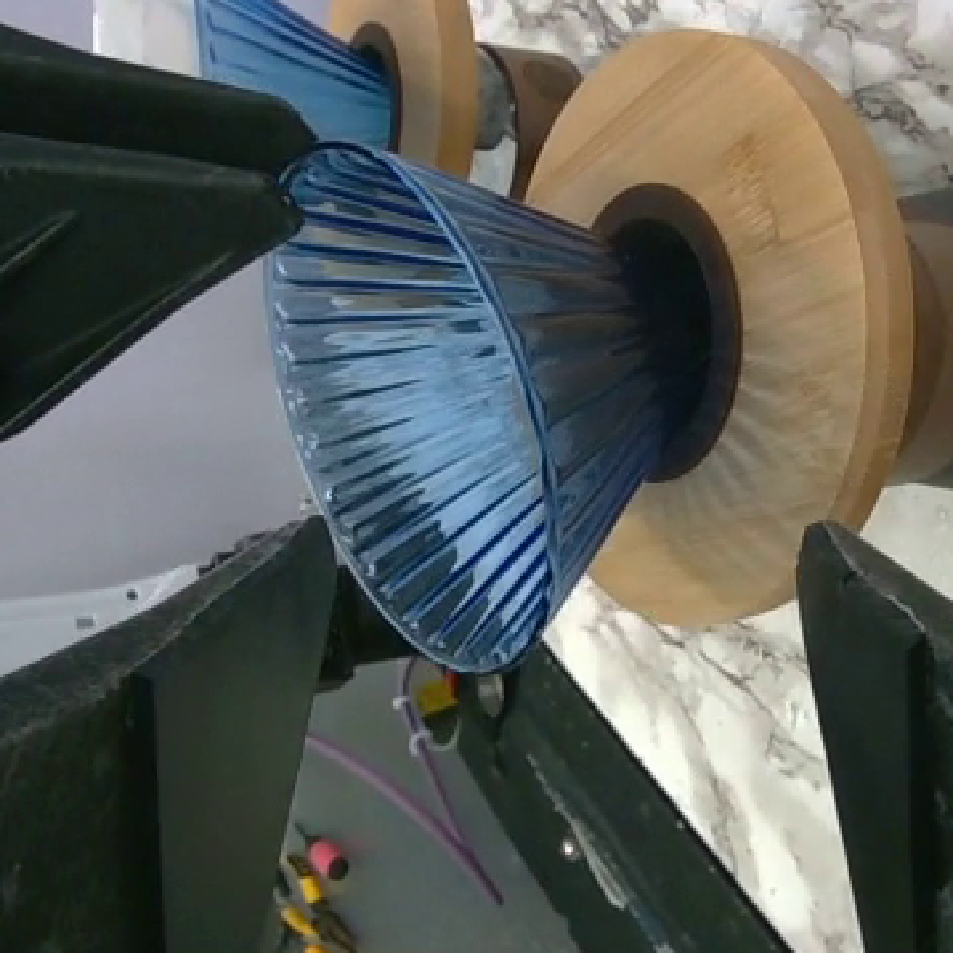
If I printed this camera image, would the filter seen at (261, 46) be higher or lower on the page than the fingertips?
Higher

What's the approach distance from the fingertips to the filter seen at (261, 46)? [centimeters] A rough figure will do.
19 cm

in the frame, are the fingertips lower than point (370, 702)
No

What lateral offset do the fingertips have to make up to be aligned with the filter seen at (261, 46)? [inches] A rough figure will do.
Left 4 in

